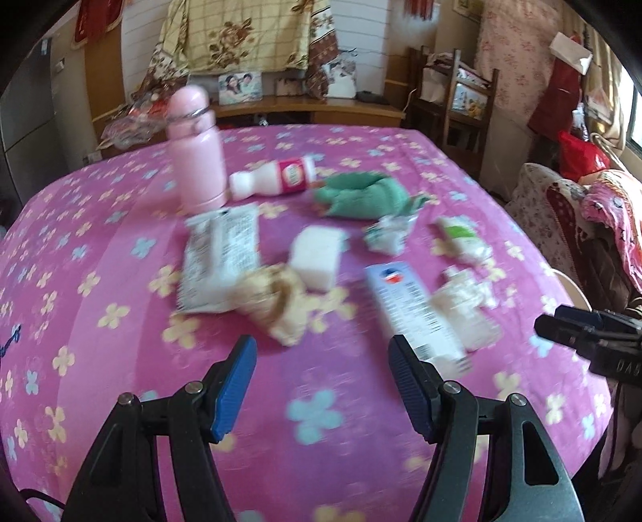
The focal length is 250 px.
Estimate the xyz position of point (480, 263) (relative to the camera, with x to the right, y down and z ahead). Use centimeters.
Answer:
(19.8, -1.5, 26.0)

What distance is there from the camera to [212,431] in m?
0.058

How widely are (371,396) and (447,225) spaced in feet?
0.758

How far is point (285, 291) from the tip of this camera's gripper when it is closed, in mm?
50

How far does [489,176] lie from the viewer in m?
1.291

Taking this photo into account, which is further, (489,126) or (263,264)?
(489,126)

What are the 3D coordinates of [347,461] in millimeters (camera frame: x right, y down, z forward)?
(18, 124, 129)

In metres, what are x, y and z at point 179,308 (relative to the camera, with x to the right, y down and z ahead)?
(-0.127, 0.029, 0.194)

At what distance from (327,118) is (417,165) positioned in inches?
37.30

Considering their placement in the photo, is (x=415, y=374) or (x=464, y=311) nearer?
(x=415, y=374)

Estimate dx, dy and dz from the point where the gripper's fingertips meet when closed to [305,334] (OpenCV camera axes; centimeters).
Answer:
(-1.1, 1.2, 6.3)

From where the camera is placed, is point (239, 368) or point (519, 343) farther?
point (519, 343)

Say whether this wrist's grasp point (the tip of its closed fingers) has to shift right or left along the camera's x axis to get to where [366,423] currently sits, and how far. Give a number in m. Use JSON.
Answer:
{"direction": "right", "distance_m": 0.033}

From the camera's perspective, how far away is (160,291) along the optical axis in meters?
0.209

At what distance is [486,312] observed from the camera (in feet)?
0.703

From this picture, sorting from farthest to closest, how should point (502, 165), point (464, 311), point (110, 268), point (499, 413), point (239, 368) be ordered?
point (502, 165) → point (110, 268) → point (464, 311) → point (239, 368) → point (499, 413)

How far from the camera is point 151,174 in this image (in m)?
0.390

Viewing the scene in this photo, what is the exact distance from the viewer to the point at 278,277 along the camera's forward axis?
0.557 feet

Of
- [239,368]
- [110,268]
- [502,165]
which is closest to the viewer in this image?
[239,368]

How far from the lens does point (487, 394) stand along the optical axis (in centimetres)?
15.7

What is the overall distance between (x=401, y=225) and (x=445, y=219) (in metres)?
0.093

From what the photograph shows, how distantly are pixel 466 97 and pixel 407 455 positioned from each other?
5.294 feet

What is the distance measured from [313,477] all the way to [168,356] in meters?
0.145

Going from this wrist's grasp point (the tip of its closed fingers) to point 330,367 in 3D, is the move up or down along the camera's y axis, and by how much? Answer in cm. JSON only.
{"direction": "down", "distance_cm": 3.3}

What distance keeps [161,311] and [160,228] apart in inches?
5.52

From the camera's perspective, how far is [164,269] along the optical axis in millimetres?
228

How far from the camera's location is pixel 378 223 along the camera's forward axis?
26.5cm
